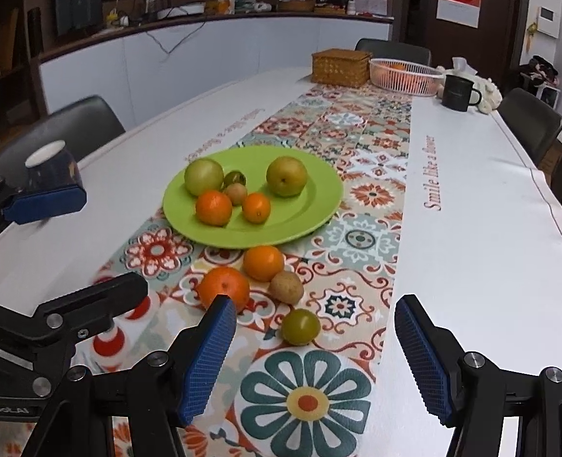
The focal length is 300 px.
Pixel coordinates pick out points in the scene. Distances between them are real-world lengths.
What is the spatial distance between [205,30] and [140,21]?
1.232ft

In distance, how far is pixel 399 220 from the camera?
1.098 ft

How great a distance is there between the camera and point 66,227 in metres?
0.345

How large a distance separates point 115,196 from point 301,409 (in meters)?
0.377

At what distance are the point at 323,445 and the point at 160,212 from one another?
1.025 feet

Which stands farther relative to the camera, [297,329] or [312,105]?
[312,105]

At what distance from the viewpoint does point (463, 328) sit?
21.7cm

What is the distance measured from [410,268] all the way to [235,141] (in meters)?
0.375

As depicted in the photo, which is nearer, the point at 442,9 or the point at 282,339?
the point at 282,339

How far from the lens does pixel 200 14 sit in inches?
48.76

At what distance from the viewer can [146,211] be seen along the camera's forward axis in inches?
14.30

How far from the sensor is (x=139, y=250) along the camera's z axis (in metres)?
0.308

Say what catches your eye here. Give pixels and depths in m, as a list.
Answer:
- flowery runner [311,394]: 0.190 m

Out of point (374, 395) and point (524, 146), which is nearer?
point (374, 395)

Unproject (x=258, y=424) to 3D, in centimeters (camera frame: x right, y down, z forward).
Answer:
(-1.9, 13.3, 17.3)

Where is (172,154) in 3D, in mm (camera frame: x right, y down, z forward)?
(-190, -125, 488)

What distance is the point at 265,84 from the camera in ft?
2.826

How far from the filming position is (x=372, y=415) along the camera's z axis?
0.173 metres
